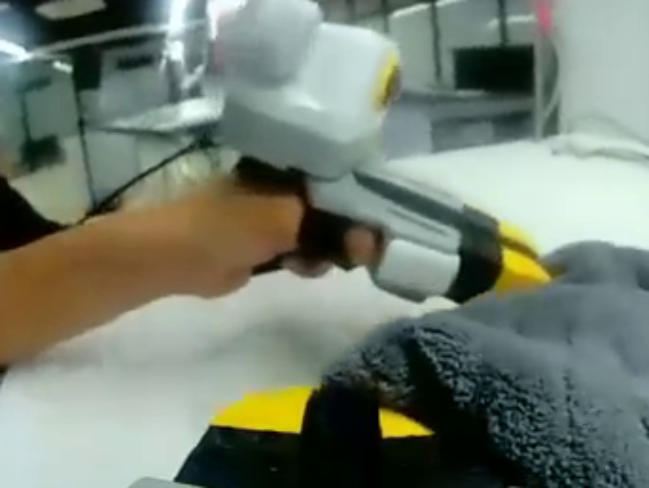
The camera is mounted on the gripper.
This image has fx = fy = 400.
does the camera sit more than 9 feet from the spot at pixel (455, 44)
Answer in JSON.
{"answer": true}

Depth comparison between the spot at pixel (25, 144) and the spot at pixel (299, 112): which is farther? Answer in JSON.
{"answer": "spot at pixel (25, 144)"}

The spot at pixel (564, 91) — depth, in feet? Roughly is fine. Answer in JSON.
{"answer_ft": 7}

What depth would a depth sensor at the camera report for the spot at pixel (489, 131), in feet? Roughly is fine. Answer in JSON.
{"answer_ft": 7}

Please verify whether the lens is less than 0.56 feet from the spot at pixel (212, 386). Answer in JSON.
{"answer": false}

